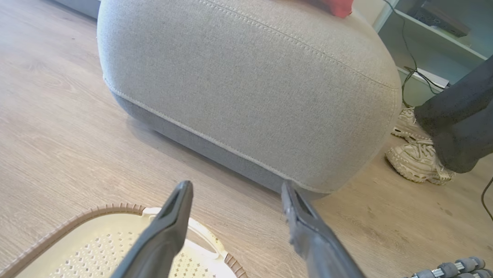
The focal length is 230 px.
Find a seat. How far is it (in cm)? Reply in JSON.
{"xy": [250, 83], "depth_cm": 36.7}
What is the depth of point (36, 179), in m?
0.41
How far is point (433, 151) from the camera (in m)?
0.78
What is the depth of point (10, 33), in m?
0.67
